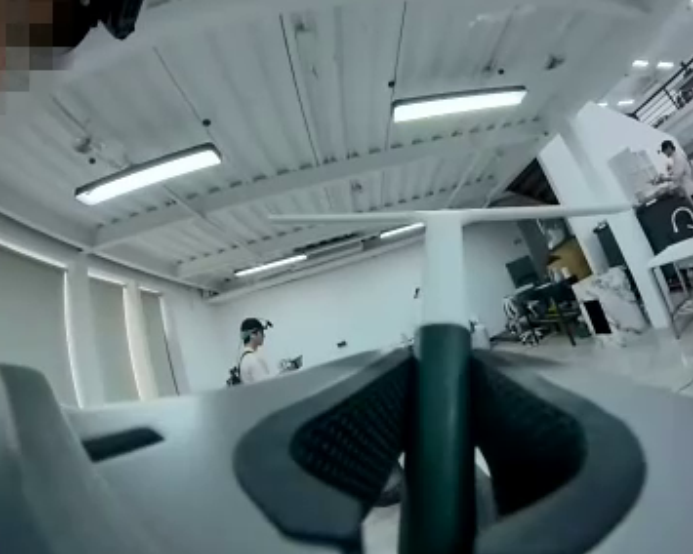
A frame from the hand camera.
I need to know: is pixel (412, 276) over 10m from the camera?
Nope.
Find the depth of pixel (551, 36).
About 1.39m.
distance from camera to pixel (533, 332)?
About 3.81m.
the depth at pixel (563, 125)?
About 2.30m.
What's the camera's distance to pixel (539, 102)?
About 2.30m.
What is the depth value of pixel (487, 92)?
About 1.66m.
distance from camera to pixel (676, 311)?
About 1.58m.
